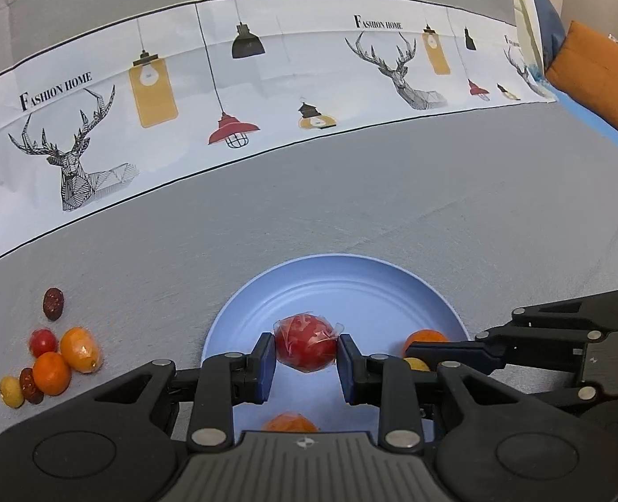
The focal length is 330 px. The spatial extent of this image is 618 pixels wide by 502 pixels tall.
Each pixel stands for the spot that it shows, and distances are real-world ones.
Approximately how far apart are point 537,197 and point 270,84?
1.528 ft

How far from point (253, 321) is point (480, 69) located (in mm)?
886

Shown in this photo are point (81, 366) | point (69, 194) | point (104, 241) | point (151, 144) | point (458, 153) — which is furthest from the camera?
point (458, 153)

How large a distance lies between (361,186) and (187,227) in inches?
8.45

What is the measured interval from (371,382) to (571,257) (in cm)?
39.2

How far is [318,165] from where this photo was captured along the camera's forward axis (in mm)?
432

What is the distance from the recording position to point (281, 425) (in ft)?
0.577

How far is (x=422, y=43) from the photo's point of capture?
0.623 m

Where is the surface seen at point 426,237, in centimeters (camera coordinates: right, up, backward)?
(12.8, 1.5, -34.3)

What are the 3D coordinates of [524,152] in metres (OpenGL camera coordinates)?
(0.404, 0.189, -0.504)

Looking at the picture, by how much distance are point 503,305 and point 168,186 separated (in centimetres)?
41.7

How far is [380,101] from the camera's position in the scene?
57.5cm

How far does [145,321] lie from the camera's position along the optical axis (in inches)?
10.42

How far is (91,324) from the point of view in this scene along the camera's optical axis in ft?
0.838

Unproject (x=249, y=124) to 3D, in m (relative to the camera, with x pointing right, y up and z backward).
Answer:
(-0.093, 0.199, -0.484)

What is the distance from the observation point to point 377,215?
365mm

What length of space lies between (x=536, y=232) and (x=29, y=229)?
2.257 ft

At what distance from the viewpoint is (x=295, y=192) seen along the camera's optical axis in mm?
392

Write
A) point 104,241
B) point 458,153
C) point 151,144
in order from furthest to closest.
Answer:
point 458,153 → point 151,144 → point 104,241

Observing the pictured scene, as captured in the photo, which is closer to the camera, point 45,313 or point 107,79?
point 45,313

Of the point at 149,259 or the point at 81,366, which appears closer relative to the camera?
the point at 81,366

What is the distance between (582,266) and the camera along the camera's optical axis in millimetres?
313
